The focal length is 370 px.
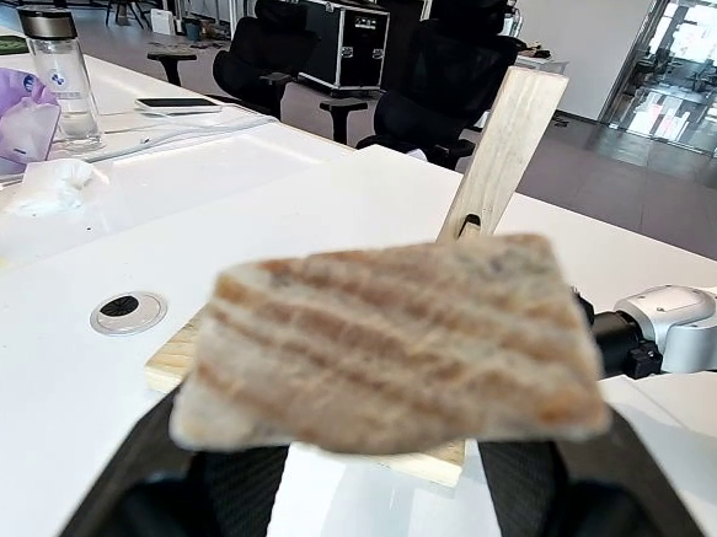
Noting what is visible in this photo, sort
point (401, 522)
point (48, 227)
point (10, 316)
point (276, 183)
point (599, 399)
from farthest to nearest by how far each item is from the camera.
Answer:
point (276, 183) > point (48, 227) > point (10, 316) > point (401, 522) > point (599, 399)

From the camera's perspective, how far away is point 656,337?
25.0cm

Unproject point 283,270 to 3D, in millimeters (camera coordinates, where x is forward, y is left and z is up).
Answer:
(66, 13, -1)

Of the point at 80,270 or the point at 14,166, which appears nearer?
the point at 80,270

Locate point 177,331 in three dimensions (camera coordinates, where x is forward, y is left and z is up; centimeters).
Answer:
(34.2, 16.2, -5.7)

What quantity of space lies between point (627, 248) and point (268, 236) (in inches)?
21.92

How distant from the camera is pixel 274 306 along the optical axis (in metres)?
0.061

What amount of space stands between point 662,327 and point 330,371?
291mm

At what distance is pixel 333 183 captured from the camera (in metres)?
0.651

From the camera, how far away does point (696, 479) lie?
0.891 ft

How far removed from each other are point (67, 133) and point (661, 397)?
2.878 feet

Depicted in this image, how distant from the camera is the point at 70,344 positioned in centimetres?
31.8

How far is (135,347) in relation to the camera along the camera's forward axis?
32.2 centimetres

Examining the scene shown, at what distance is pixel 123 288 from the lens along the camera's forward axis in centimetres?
38.2

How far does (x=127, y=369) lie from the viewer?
0.303 meters

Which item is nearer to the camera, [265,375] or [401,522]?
[265,375]

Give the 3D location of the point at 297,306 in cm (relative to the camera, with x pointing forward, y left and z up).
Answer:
(6.1, 1.0, -0.6)

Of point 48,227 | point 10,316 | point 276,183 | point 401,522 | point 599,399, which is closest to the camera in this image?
point 599,399

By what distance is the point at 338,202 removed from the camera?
599mm

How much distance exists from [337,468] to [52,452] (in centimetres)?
18.5

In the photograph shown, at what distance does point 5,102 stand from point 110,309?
42.3 cm

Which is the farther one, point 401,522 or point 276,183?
point 276,183
